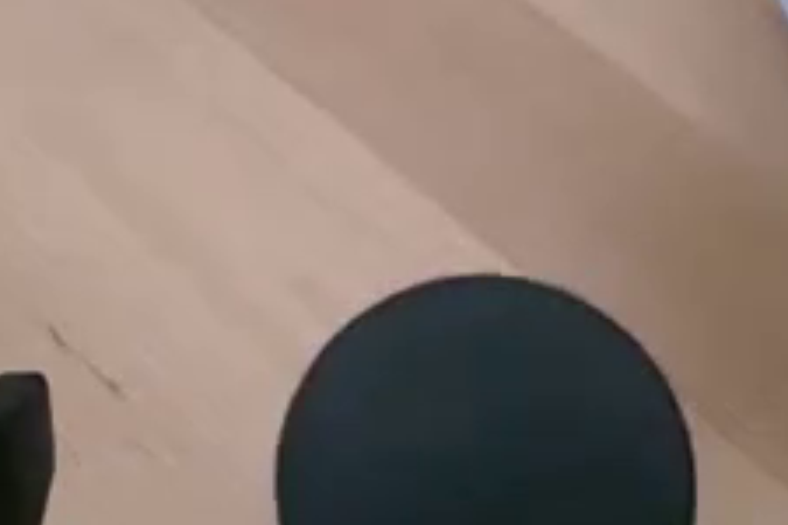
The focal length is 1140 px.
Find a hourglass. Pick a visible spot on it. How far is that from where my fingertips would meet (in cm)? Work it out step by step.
Where the fingertips would meet: at (470, 428), depth ≈ 10.9 cm
Hourglass: at (485, 484), depth ≈ 12.4 cm
Forward = object depth - fingertip depth = 12.4 - 10.9 = 1.5 cm
Right of the fingertips ≈ 0.3 cm
Down from the fingertips ≈ 0.9 cm
Straight-line distance = √(forward² + right² + down²) = √(1.5² + 0.3² + 0.9²) = 1.8 cm
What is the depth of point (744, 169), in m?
0.23
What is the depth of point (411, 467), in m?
0.13
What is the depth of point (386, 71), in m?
0.25
